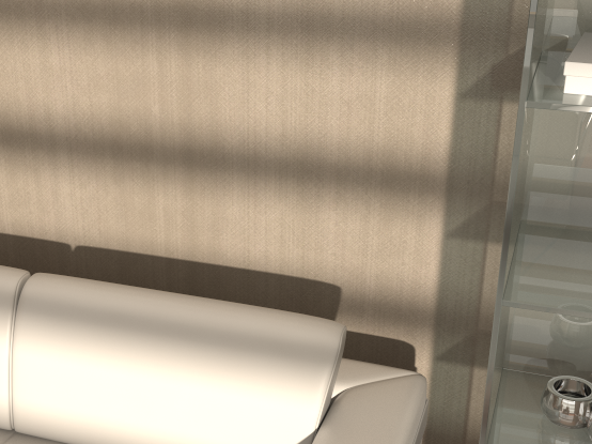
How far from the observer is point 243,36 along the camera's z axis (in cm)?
214

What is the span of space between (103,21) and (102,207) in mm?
475

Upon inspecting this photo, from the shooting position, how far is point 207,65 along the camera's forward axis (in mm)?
2193

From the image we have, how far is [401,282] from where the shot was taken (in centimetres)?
225

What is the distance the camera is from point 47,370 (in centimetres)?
203

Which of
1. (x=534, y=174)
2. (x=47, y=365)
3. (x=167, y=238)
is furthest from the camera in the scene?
(x=167, y=238)

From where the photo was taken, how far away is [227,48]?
217 cm

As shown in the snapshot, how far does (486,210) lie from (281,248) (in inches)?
19.7

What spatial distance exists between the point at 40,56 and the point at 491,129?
1.10m

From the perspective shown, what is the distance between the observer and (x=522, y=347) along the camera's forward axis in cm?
192

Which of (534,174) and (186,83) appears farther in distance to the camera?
(186,83)

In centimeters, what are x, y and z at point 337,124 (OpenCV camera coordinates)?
(9, -22, 216)

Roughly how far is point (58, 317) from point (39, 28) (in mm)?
735

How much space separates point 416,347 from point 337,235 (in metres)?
0.33

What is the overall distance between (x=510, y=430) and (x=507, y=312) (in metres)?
0.21

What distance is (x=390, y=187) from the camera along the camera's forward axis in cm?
218

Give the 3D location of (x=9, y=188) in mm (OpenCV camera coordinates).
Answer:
(-765, -89, 2485)

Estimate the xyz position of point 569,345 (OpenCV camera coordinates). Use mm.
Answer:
(532, 241, 1888)

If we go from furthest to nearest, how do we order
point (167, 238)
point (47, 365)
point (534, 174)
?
point (167, 238)
point (47, 365)
point (534, 174)

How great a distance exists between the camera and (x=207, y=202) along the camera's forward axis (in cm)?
233

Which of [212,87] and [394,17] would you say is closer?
[394,17]

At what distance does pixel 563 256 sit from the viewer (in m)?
1.67

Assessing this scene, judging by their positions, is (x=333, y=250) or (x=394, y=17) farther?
(x=333, y=250)
